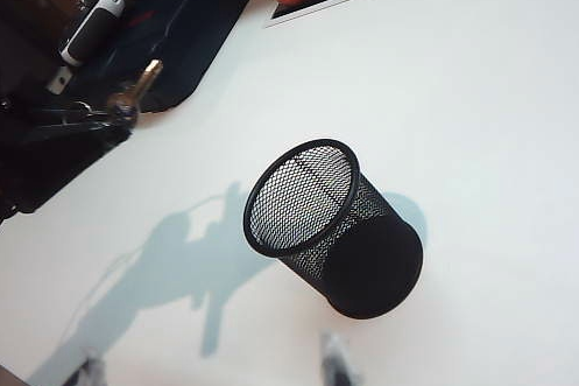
Physically, the black basket is about 0.129 m in length.
The z-distance from the camera to the black basket is 0.393 m.
A grasp on the black basket requires a jaw opening of about 0.072 m.
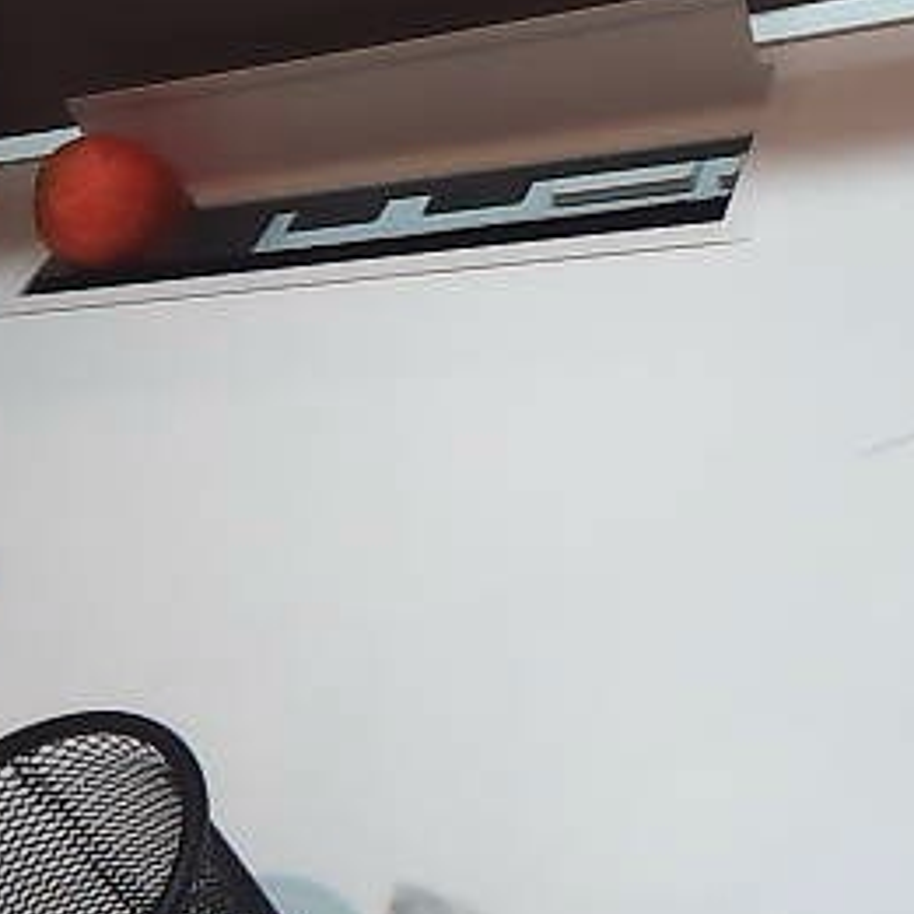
The z-distance from the camera to the orange-red ball is 0.771 m.
A grasp on the orange-red ball requires a jaw opening of about 0.072 m.
